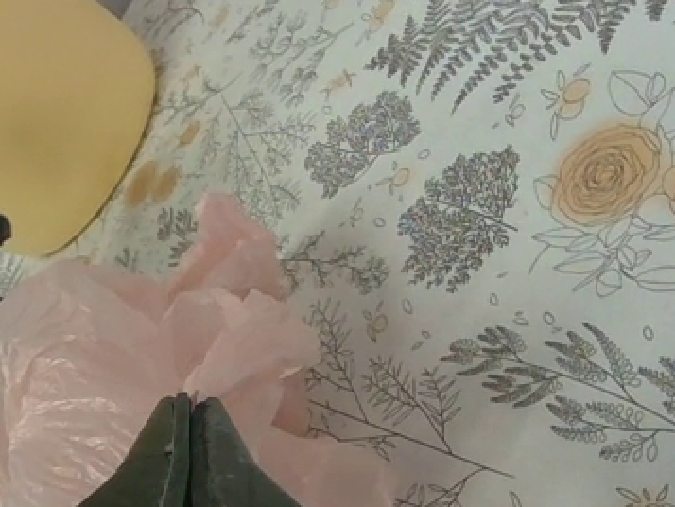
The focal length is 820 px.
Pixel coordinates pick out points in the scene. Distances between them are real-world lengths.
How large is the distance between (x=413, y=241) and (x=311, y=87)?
0.501 ft

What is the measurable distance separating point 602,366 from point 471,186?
10.2 centimetres

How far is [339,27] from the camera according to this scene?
47.8cm

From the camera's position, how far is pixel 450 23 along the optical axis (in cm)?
40.4

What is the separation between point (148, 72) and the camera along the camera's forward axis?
0.626 m

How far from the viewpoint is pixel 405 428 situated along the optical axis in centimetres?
30.5

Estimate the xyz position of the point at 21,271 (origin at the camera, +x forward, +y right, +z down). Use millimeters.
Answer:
(667, -270, 14)

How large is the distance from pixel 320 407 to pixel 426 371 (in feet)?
0.173

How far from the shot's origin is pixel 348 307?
36.0 centimetres

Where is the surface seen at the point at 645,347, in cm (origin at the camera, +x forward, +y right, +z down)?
(26.0, 9.0, 2.8)

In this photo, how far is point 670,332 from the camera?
25.7 cm

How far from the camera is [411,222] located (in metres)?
0.357

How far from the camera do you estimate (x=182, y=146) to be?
552mm

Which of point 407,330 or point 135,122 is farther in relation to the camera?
point 135,122

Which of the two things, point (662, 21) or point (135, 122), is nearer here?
point (662, 21)

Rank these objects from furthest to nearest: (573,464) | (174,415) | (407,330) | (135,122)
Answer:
1. (135,122)
2. (407,330)
3. (573,464)
4. (174,415)

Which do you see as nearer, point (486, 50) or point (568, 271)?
point (568, 271)

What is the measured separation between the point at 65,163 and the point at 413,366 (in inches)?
13.95

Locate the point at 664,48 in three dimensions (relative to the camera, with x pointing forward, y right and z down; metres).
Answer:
(0.310, 0.110, -0.070)

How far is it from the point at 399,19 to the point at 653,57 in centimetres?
15.7

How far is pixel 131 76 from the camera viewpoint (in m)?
0.609

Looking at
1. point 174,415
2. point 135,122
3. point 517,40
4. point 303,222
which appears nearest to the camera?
point 174,415

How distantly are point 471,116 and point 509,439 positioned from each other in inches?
5.79
